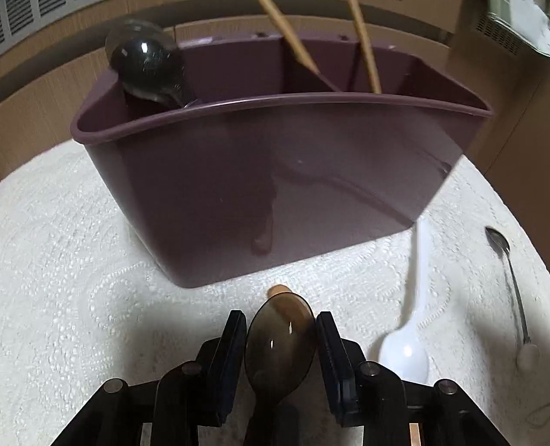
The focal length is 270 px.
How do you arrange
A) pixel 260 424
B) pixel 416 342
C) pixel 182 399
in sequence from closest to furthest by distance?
1. pixel 182 399
2. pixel 260 424
3. pixel 416 342

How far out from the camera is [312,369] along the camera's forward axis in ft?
0.39

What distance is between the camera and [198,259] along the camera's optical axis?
123mm

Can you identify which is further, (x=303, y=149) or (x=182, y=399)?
(x=303, y=149)

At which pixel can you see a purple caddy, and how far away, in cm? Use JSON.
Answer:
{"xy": [278, 180], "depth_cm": 9.7}

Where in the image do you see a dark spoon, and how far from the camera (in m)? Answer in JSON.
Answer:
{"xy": [144, 64], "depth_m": 0.094}

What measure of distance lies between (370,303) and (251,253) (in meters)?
0.08

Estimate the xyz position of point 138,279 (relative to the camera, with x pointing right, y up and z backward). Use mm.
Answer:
(-83, -33, -143)

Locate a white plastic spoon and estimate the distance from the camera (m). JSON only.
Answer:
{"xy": [408, 344], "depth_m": 0.128}

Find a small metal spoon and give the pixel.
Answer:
(519, 303)

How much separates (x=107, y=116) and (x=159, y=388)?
0.10 metres

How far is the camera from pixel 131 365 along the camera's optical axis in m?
0.11

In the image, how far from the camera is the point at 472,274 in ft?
0.52

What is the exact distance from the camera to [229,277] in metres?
0.15

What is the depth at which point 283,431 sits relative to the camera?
3.80 inches

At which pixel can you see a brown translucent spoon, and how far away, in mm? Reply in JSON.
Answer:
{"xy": [281, 353], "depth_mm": 118}

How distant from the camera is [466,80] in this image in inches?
15.42

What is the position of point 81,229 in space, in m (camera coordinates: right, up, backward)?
(-0.145, -0.001, -0.161)

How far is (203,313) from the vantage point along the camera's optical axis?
0.443ft

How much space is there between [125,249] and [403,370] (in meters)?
0.19

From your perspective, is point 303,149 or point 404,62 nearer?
point 303,149

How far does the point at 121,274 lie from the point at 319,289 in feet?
0.40
